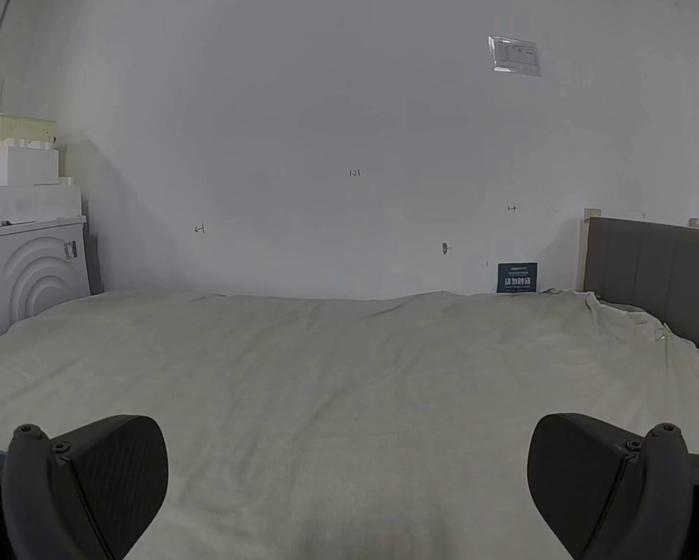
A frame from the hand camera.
the depth at the spot at pixel (180, 423)? Tell me briefly.
Close to 45.9 centimeters.
How far into the scene is the spot at pixel (125, 217), counting from the camera? Tell me briefly.
126.5 centimeters from the camera.
At what distance from the camera does the spot at pixel (570, 170) appear? Answer in a sentence.
Its depth is about 109.6 centimeters.
Does the spot at pixel (223, 18) fall at a range of less than 180 centimeters from the camera?
Yes
Estimate depth: the spot at pixel (310, 222). Tell me briefly.
Looks like 121.6 centimeters.
How far from the camera would you say the spot at pixel (483, 185) is? Answer in a sentence.
Its depth is about 114.3 centimeters.
What depth would a depth sensor at the camera report for the spot at pixel (314, 105)? Tell me briefly.
111.7 centimeters from the camera.
